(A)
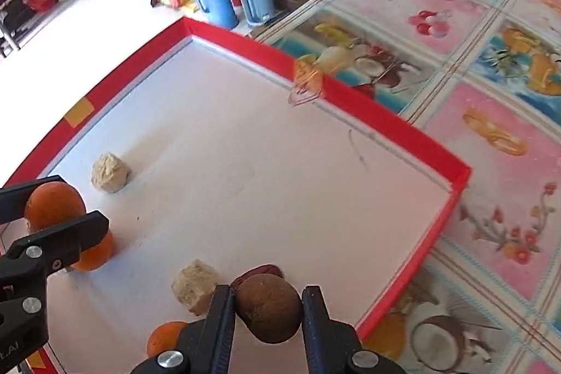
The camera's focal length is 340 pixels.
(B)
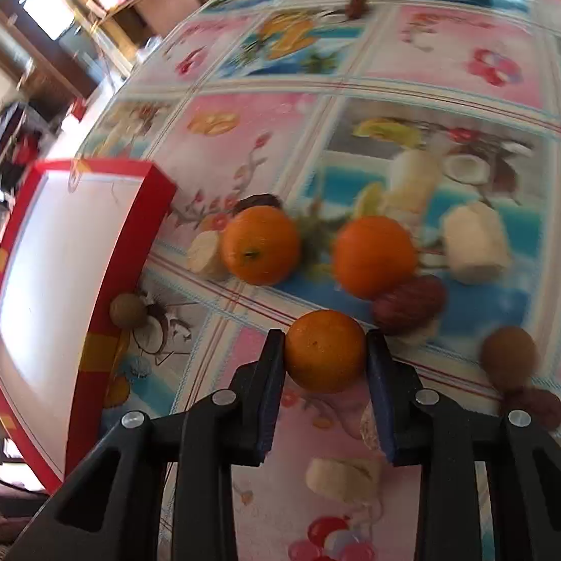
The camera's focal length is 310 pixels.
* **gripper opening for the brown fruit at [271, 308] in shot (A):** 2.2 centimeters.
